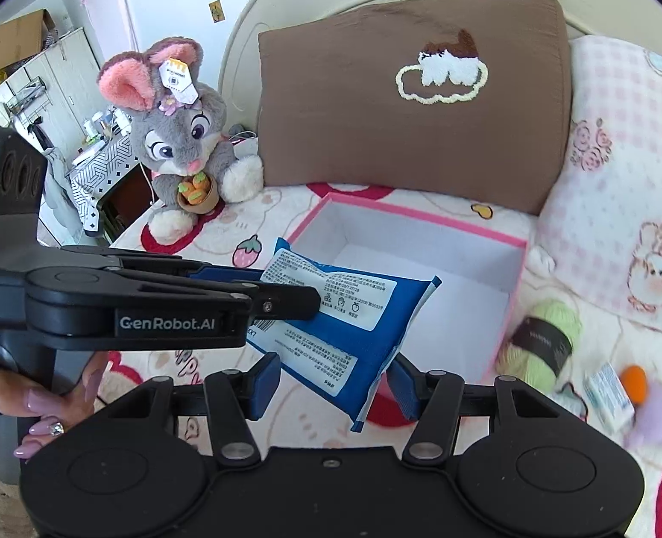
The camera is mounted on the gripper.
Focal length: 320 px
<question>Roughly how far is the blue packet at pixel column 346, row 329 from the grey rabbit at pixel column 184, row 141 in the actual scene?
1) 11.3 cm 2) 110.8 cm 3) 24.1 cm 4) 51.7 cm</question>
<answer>4</answer>
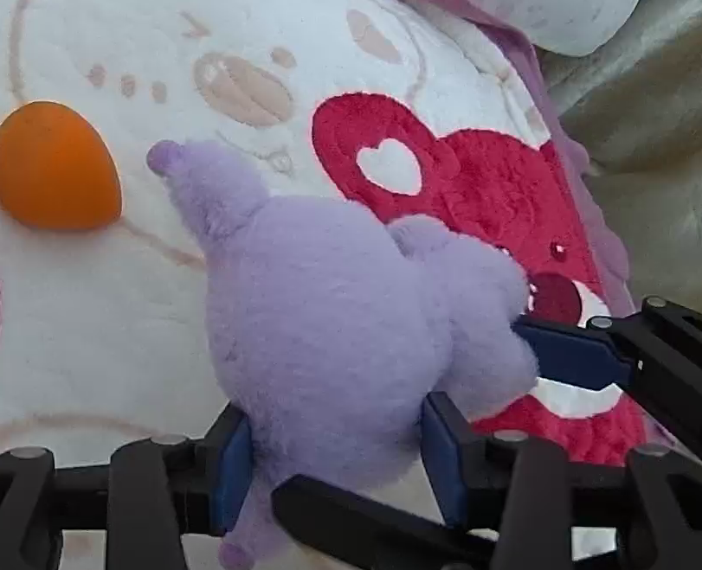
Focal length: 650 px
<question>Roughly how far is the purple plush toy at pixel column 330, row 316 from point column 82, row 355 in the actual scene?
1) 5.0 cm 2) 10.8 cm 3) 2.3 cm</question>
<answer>2</answer>
